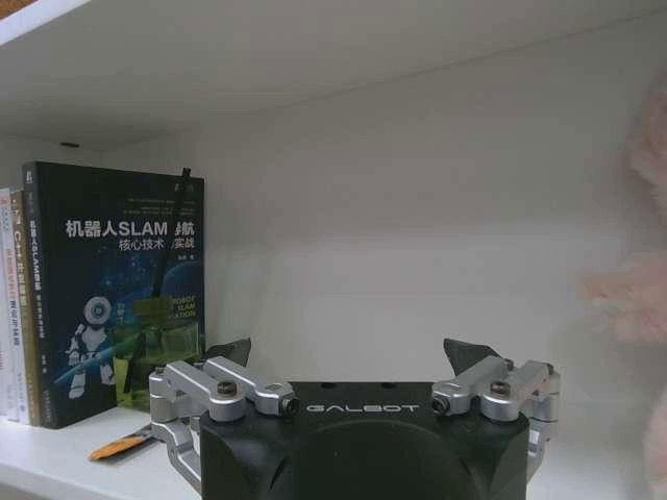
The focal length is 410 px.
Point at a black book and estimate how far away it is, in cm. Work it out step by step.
Location: (100, 223)
Edge pixels: (32, 295), (203, 285)
Apparent size = sqrt((203 - 32)^2 + (295 - 285)^2) = 171 px
Physical size: about 18.6 cm
Depth = focal length * physical size / apparent size = 410 * 18.6 / 171 = 44.6 cm
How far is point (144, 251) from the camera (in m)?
0.468
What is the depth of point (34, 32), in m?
0.291
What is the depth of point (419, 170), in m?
0.408
